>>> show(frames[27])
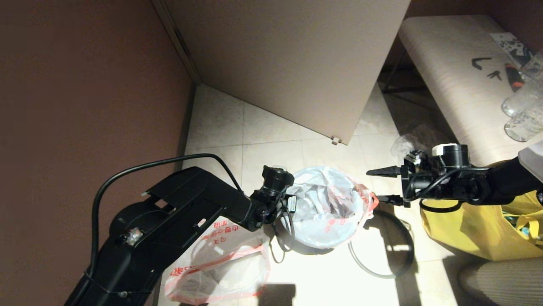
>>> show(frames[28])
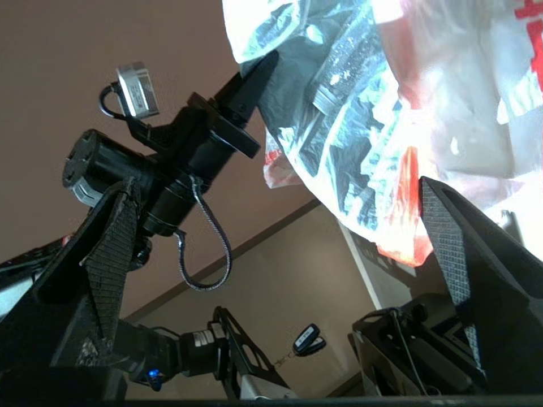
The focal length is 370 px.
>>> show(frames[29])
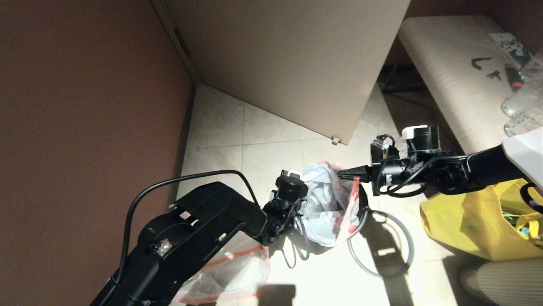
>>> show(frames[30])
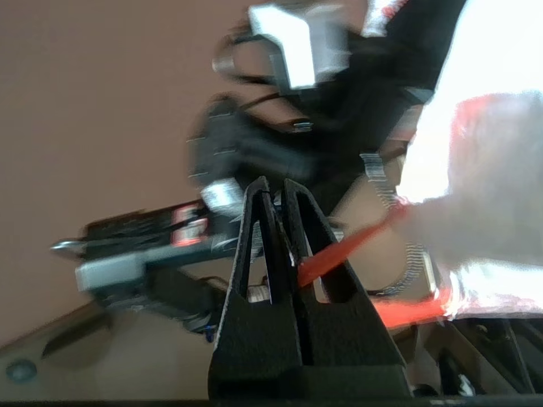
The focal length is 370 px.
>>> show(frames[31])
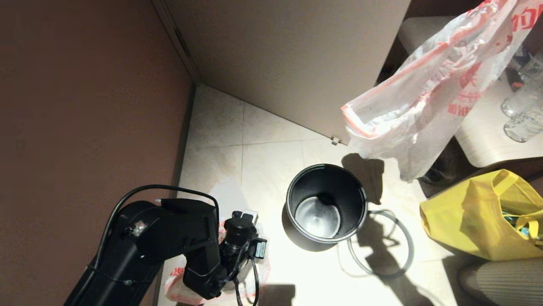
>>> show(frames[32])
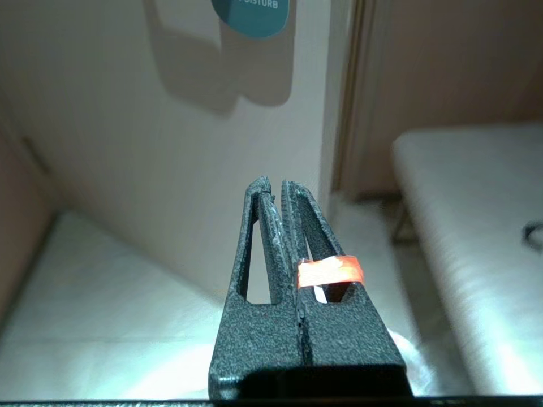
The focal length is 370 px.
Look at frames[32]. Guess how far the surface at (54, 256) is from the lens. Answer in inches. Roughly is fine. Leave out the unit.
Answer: 49
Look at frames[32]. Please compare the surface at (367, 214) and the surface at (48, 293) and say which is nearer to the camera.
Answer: surface at (48, 293)
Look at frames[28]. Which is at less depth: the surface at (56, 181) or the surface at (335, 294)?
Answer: surface at (56, 181)
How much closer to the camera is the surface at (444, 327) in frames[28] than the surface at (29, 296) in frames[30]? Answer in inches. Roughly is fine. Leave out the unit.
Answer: 7
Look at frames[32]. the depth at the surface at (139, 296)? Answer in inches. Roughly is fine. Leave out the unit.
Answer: 45
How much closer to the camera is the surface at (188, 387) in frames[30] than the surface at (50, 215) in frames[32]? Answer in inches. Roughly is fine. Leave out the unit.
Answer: 15
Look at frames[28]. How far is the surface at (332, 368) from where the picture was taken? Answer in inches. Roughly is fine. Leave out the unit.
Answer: 48
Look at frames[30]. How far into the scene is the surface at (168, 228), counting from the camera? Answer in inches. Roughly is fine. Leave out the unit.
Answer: 13
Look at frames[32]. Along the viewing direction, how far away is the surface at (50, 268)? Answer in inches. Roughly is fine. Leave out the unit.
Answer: 48
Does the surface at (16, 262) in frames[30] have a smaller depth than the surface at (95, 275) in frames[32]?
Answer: yep
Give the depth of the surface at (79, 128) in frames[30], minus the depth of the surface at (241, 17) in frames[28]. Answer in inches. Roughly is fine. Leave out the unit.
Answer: 16
